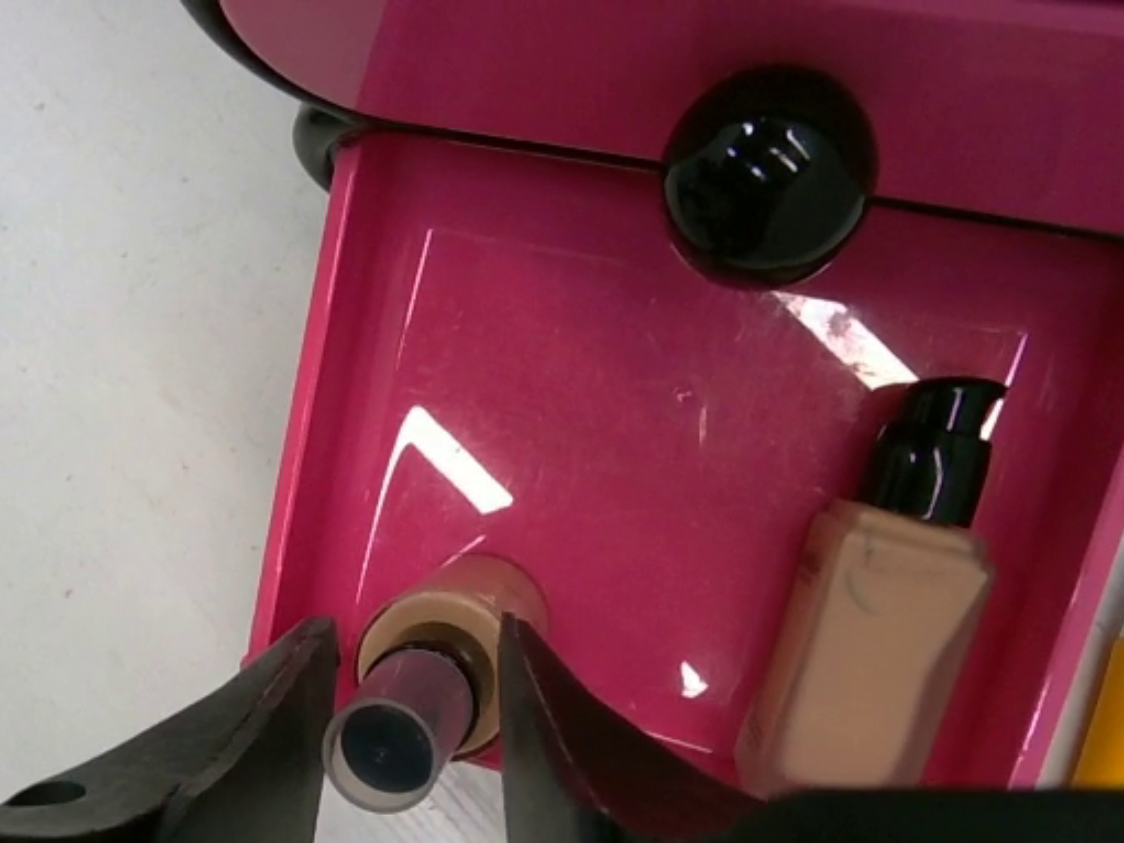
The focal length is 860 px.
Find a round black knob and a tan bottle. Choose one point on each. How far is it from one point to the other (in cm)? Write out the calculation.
Round black knob: pixel (770, 155), depth ≈ 11.6 cm
Tan bottle: pixel (894, 573), depth ≈ 17.4 cm
Difference across the image ≈ 7.5 cm
Depth difference = 17.4 − 11.6 = 5.8 cm
Distance = √(difference across the image² + depth difference²) = √(7.5² + 5.8²) = 9.5 cm
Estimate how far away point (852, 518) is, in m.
0.178
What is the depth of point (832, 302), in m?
0.196
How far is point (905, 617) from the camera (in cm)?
17.9
